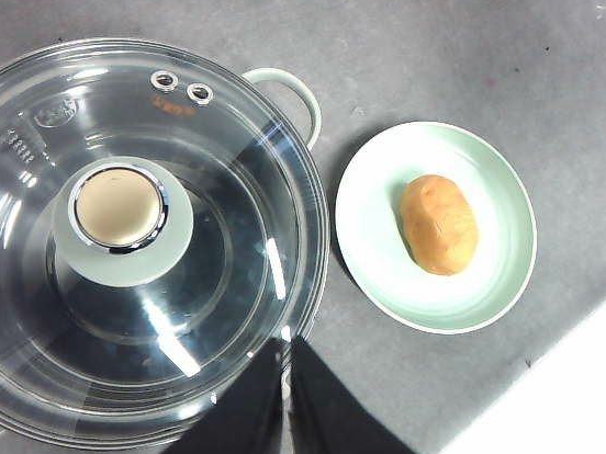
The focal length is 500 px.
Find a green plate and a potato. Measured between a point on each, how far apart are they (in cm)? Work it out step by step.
Green plate: pixel (466, 302), depth ≈ 48.1 cm
Potato: pixel (440, 228), depth ≈ 44.1 cm
Offset in the image plane ≈ 7.9 cm
Depth offset = 48.1 - 44.1 = 4.0 cm
Straight-line distance = √(offset in the image plane² + depth offset²) = √(7.9² + 4.0²) = 8.9 cm
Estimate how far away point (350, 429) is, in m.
0.083
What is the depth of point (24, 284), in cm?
36.3
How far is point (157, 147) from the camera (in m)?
0.403
